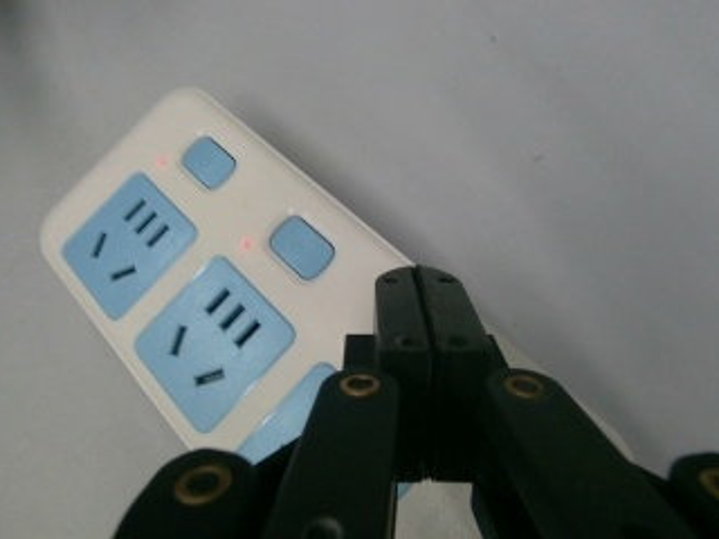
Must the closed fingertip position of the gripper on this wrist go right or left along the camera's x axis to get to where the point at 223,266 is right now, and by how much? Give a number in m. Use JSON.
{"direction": "left", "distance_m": 0.046}

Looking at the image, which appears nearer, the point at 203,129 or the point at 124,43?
the point at 203,129

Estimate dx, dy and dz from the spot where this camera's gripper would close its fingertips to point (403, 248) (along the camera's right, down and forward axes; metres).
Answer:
(0.004, -0.013, 0.039)

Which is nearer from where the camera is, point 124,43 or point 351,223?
point 351,223

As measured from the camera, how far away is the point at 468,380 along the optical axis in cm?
7.4

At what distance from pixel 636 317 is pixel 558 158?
0.05 m

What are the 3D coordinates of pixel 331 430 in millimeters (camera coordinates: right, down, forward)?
(-3, 20, 61)

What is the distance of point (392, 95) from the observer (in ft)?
0.56

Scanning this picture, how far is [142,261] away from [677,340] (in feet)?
0.48

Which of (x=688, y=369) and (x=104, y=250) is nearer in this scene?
(x=688, y=369)

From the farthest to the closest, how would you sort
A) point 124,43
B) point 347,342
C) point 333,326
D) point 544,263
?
point 124,43 > point 544,263 > point 333,326 > point 347,342

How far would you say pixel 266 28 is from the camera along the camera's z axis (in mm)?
194

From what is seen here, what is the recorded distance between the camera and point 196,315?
128 millimetres

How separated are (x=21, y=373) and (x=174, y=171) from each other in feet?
0.32

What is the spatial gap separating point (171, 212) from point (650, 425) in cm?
13.9

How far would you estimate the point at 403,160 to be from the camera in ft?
0.53

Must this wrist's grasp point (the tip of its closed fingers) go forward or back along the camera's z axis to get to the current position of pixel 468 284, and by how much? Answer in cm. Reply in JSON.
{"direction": "forward", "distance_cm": 3.0}

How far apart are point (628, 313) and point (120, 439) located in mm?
156

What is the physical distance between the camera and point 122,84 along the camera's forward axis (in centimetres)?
20.5

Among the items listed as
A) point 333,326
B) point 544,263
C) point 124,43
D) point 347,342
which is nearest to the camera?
point 347,342

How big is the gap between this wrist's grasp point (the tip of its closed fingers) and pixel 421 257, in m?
0.04

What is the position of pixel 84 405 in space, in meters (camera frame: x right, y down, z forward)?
(-0.092, 0.045, 0.163)

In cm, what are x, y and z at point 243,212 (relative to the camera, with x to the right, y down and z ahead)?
(-3.2, -1.6, 13.5)

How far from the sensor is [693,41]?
0.486ft

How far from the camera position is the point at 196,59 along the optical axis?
0.651 ft

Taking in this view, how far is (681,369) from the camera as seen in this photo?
122 mm
